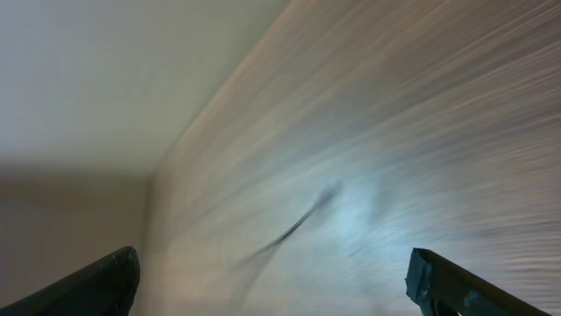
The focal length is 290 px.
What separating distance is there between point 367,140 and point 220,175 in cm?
31.3

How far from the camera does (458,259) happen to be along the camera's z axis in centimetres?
17.9

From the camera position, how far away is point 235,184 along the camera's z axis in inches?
17.69

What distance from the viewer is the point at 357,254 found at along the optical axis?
0.24 metres

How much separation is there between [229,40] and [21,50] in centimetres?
32.9

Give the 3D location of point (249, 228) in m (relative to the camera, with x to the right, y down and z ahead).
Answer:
(-0.039, 0.099, 0.394)

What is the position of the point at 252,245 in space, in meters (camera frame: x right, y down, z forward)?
(-0.033, 0.118, 0.382)

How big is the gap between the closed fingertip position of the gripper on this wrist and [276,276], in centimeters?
25.8

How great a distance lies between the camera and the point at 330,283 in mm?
262

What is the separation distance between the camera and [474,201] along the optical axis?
17.7cm

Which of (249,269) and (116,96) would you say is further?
(116,96)

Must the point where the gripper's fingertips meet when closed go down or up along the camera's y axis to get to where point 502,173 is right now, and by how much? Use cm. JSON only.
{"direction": "up", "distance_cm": 2.5}

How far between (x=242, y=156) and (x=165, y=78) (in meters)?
0.24

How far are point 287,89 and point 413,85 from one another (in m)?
0.17

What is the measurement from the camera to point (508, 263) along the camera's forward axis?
0.16 meters

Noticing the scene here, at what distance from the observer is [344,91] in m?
0.28

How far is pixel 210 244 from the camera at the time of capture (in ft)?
1.62

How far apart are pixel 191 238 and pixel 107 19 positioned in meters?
0.41

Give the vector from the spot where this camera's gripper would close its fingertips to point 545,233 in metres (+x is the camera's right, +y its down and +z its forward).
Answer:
(0.141, 0.005, 0.053)

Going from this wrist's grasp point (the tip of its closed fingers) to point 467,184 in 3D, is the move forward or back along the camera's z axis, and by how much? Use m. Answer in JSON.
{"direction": "forward", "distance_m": 0.086}

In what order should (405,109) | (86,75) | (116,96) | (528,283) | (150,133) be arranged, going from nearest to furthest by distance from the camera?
(528,283)
(405,109)
(86,75)
(116,96)
(150,133)

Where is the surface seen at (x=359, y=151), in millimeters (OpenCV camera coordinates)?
(74, -5, 257)

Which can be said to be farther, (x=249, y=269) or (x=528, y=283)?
(x=249, y=269)

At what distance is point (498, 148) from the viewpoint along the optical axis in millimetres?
170

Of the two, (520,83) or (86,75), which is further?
(86,75)

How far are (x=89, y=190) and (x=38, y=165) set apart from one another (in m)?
0.16

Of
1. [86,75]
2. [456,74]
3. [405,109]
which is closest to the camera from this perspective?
[456,74]
